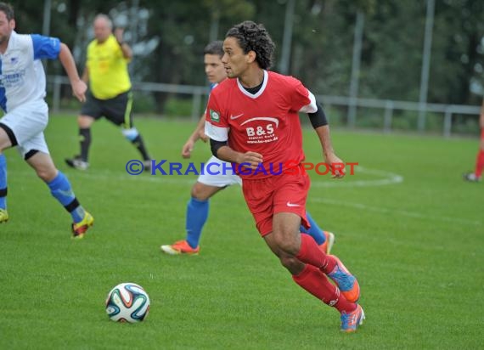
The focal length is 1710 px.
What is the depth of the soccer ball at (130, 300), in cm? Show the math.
Opposite edges: (105, 302), (150, 302)
True span ≈ 30.0 cm
Apparent span = 150 - 105 = 45 px
Distance = focal length * true span / apparent span = 1710 * 30.0 / 45 = 1140.0 cm
